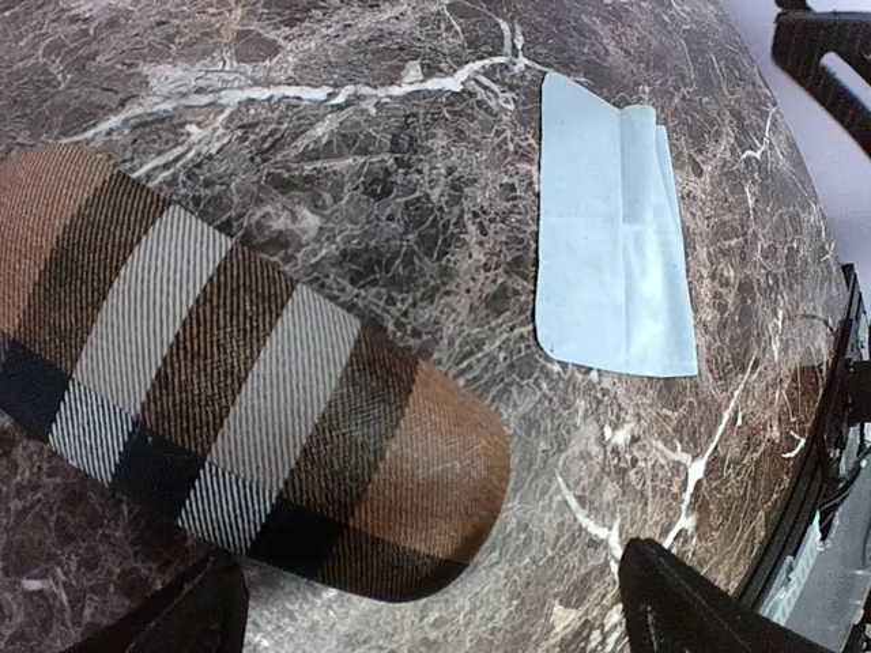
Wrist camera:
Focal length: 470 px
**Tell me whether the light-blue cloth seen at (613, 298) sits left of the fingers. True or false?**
false

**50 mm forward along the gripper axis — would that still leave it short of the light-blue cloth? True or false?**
true

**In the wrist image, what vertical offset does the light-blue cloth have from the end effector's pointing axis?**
23 mm up

